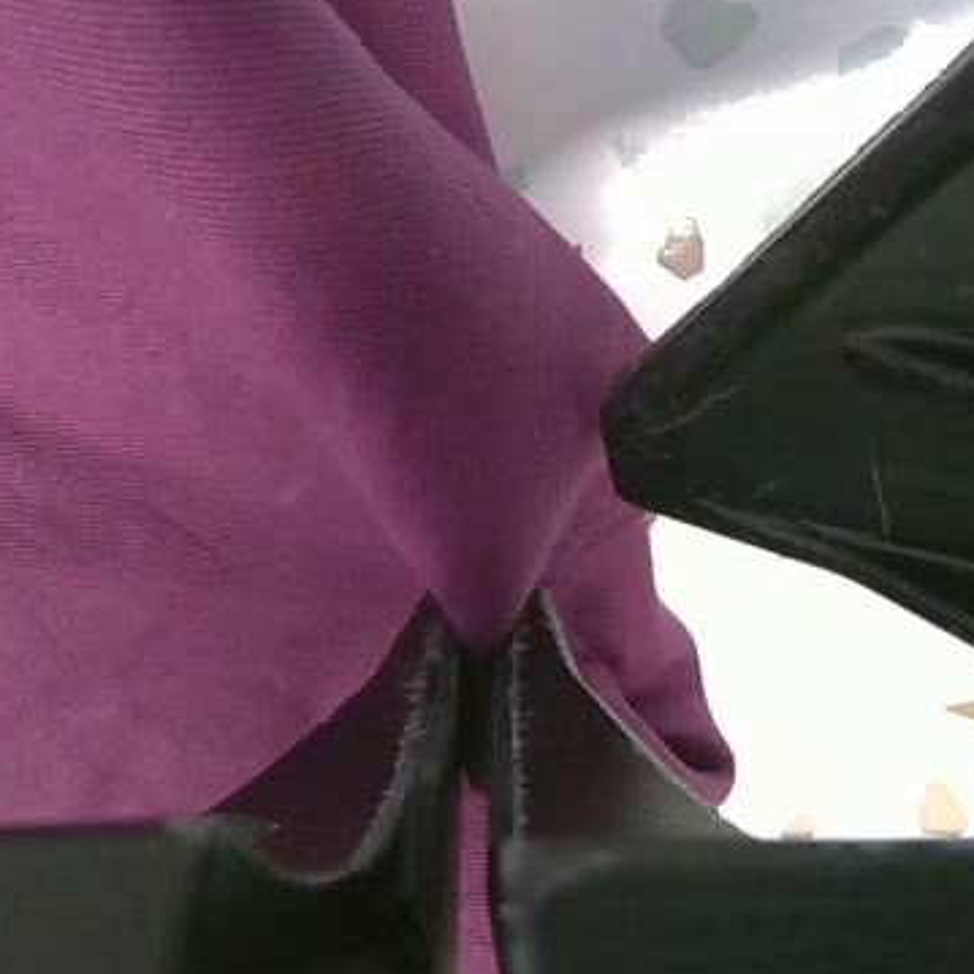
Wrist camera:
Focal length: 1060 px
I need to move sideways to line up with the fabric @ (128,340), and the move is 5.3 centimeters left.
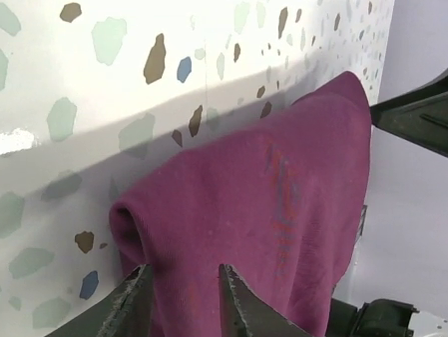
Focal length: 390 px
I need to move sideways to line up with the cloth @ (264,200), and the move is 4.0 centimeters right.
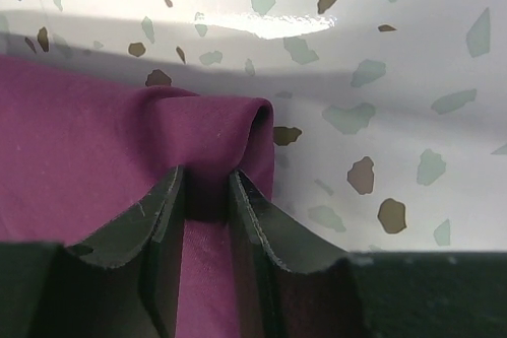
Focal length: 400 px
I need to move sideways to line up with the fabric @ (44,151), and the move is 8.0 centimeters left.
